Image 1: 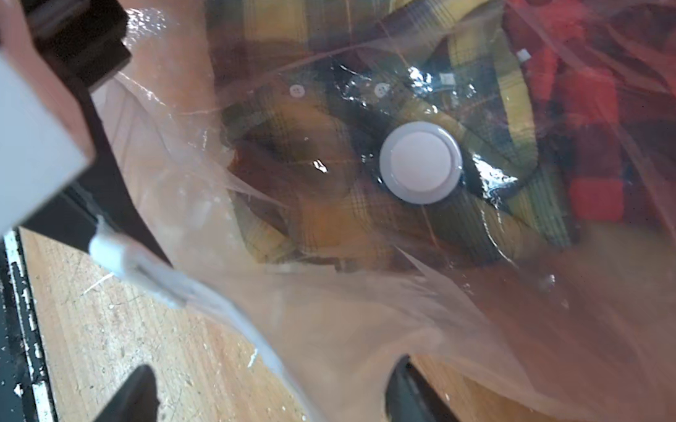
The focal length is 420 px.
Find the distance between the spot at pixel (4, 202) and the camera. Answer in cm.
Its depth is about 5.1 cm.
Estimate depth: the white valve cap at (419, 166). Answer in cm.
Looks like 33.2 cm.
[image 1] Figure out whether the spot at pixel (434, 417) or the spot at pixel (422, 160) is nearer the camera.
I'd say the spot at pixel (434, 417).
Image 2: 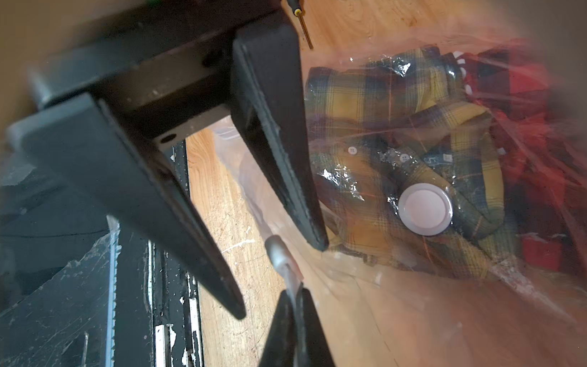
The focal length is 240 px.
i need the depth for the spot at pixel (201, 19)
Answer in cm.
It's about 6.8 cm away.
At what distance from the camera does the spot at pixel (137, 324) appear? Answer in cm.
It's 34.3 cm away.
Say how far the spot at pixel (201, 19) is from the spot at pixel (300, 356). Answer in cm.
Looks like 9.4 cm.
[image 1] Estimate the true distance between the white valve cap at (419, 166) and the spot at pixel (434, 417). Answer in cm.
Approximately 26.0 cm.
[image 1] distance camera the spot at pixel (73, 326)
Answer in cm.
Depth: 31.1 cm.
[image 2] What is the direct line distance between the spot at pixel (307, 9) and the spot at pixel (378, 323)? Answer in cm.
approx 55.4 cm
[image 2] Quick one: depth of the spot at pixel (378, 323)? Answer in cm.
It's about 29.8 cm away.
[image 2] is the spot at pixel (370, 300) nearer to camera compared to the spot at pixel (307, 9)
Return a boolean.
true
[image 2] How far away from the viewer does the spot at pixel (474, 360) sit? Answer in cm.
About 27.3 cm from the camera.
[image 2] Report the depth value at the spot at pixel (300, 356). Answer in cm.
The spot at pixel (300, 356) sits about 6.9 cm away.
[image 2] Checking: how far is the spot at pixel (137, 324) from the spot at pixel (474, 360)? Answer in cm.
41.7 cm or so.
